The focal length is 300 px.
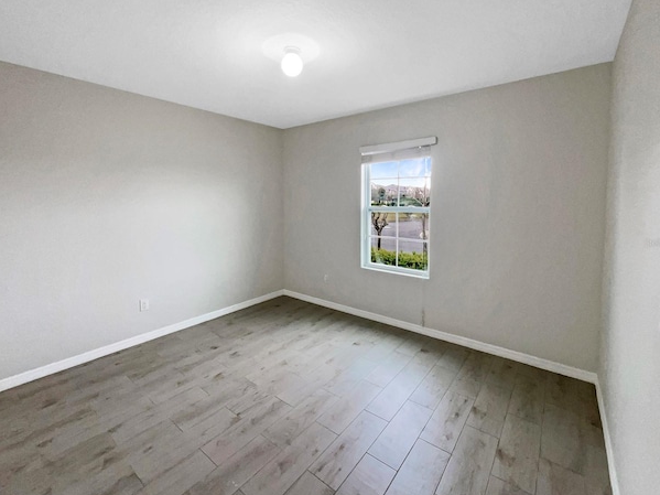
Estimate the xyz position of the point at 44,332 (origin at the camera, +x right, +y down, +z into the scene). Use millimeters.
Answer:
(-2441, 724, 2597)

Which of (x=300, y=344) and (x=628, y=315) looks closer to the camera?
(x=628, y=315)

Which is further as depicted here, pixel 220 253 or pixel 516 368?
pixel 220 253

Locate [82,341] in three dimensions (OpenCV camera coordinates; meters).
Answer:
(-2.29, 0.87, 2.81)

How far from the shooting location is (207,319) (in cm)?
376

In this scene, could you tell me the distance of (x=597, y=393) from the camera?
2.24 meters

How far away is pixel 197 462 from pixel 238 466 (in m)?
0.24

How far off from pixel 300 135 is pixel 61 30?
2724 millimetres

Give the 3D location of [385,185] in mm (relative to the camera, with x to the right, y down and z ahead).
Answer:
(680, -761, 3641)

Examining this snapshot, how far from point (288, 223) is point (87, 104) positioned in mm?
2630

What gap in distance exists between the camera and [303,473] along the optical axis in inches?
64.7

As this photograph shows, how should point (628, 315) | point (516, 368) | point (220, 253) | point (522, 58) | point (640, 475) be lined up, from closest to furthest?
point (640, 475), point (628, 315), point (522, 58), point (516, 368), point (220, 253)

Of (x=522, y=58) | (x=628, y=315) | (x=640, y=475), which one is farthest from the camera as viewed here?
(x=522, y=58)

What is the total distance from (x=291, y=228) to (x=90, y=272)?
8.10 feet

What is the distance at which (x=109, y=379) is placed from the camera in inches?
100.0

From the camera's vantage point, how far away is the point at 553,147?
2418 mm

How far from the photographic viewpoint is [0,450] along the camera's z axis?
1.82 meters

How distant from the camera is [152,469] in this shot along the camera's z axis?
168cm

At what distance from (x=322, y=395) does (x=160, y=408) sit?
3.84 ft

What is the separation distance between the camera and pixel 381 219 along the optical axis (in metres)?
3.73

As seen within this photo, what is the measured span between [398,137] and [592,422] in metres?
2.92

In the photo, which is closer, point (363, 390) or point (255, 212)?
point (363, 390)

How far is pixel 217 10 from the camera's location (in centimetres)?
168
